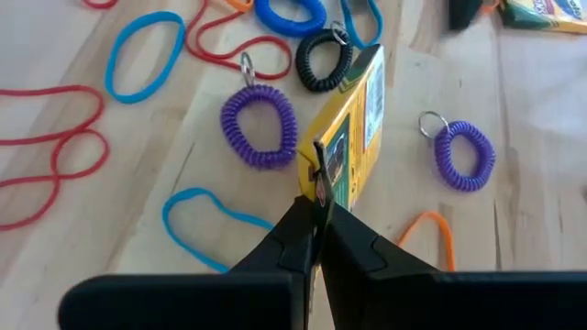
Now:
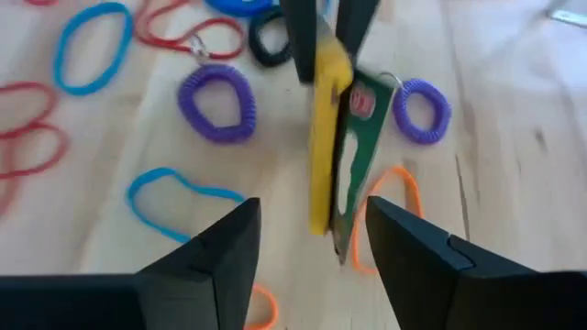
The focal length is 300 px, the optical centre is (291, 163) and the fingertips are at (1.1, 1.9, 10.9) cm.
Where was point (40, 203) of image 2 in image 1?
[79, 209]
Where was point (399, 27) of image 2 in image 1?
[447, 62]
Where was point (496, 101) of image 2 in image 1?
[542, 148]
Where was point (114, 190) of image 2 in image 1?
[150, 204]
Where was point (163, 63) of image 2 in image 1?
[210, 79]
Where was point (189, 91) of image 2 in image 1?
[232, 110]
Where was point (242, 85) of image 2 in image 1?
[285, 110]
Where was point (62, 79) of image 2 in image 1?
[113, 86]
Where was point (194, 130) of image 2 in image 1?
[234, 152]
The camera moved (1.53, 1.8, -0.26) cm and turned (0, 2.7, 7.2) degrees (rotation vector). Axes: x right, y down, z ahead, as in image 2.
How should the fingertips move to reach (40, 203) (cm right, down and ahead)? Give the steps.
In image 1: (79, 209)
Lens distortion: small
Corrected for the turn = (79, 209) rotated by (0, -2.7, -7.2) degrees = (65, 239)
Disparity in y = 239 − 203 = 36 px
Pixels from centre = 239 − 163 = 76 px
Depth = (focal length × move down − pixels from centre × move ahead) ÷ disparity = (300 × 1.8 − 76 × (-0.26)) ÷ 36 = (540 − (-19.76)) ÷ 36 = 559.76 ÷ 36 = 15.5 cm
Right of the camera = (x − centre x) × depth ÷ focal length = (40 − 291) × 15.5 ÷ 300 = -13.0 cm
Down from the camera = (y − centre y) × depth ÷ focal length = (203 − 163) × 15.5 ÷ 300 = 2.1 cm
Offset = (right, down, depth) − fingertips = (-13.0, 2.1, 15.5) − (1.1, 1.9, 10.9) = (-14.1, 0.2, 4.6) cm
Between the fingers? no
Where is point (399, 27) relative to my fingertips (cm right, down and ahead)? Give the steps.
In image 1: (447, 62)
Lens distortion: small
Corrected for the turn = (447, 62) rotated by (0, -2.7, -7.2) degrees = (416, 47)
Disparity in y = 47 − 27 = 20 px
Pixels from centre = 47 − 163 = -116 px
Depth = (focal length × move down − pixels from centre × move ahead) ÷ disparity = (300 × 1.8 − (-116) × (-0.26)) ÷ 20 = (540 − 30.16) ÷ 20 = 509.84 ÷ 20 = 25.5 cm
Right of the camera ≈ 9.3 cm
Down from the camera ≈ -11.7 cm
Offset = (right, down, depth) − fingertips = (9.3, -11.7, 25.5) − (1.1, 1.9, 10.9) = (8.2, -13.6, 14.6) cm
Between the fingers? no
